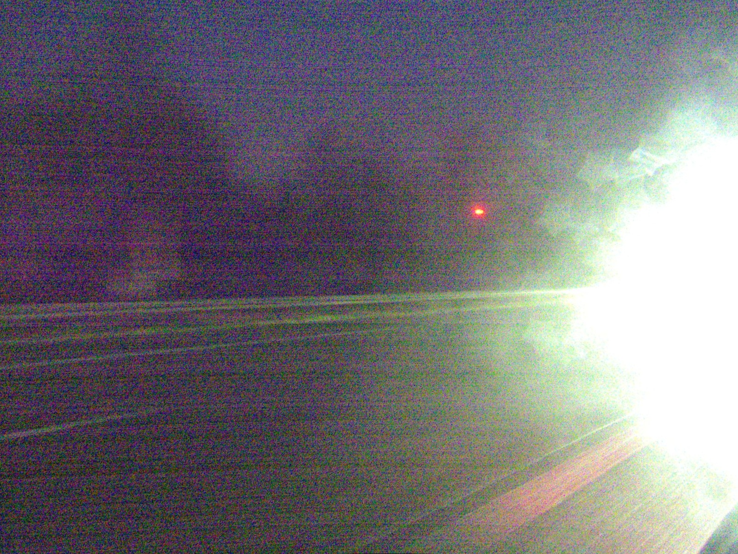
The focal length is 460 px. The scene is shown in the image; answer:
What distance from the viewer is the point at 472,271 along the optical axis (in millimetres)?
32176

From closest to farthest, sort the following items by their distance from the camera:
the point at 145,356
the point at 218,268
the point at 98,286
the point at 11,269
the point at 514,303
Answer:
the point at 145,356 → the point at 11,269 → the point at 98,286 → the point at 218,268 → the point at 514,303

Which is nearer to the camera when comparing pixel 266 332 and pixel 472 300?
pixel 266 332

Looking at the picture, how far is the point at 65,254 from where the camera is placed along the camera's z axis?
61.5 ft

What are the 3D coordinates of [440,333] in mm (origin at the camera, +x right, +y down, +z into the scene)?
(1763, 1322, 11142)

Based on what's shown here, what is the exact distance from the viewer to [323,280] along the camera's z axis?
21.6m

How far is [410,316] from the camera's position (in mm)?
15618

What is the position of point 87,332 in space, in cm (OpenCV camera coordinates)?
(-644, 121, 1080)

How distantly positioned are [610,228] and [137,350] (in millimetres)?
43414

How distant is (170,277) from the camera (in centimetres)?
1996

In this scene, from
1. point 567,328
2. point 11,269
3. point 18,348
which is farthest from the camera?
point 11,269

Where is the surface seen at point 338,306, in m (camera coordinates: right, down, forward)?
(-1.20, 1.14, 18.52)

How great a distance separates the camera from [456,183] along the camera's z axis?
32.6 m

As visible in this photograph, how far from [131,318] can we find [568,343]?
40.9 feet

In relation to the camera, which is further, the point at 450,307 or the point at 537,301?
the point at 537,301

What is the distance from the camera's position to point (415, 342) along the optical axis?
9.71 metres

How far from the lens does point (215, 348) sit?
905 centimetres

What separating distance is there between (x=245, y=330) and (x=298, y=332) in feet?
4.51

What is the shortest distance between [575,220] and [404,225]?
1232 inches

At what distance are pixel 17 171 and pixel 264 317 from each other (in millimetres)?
9322

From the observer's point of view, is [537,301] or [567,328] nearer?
[567,328]

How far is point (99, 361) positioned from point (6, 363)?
1.32m

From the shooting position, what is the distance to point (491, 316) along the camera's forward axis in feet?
50.4
